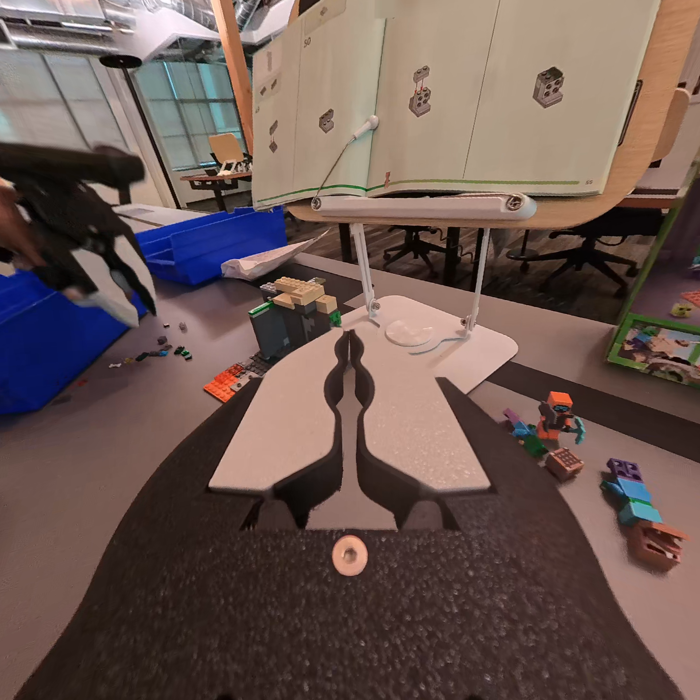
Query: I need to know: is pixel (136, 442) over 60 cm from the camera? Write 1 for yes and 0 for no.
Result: 0
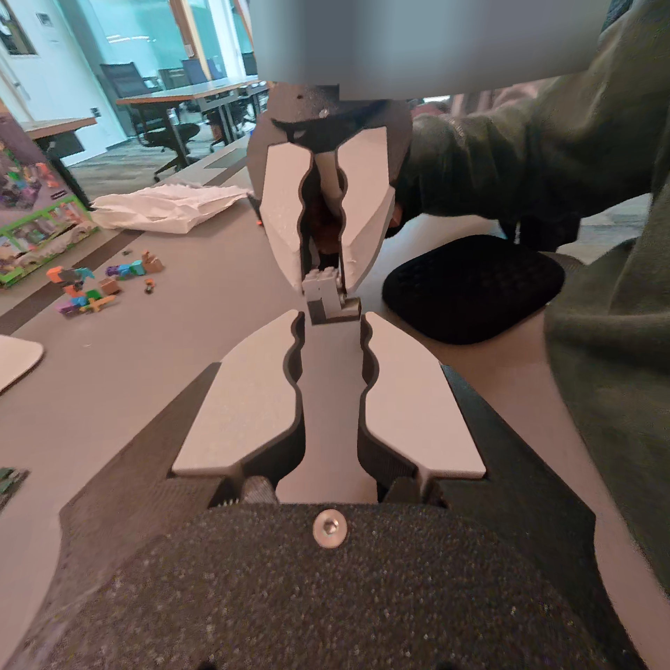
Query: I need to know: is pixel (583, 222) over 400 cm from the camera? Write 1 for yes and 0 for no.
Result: 0
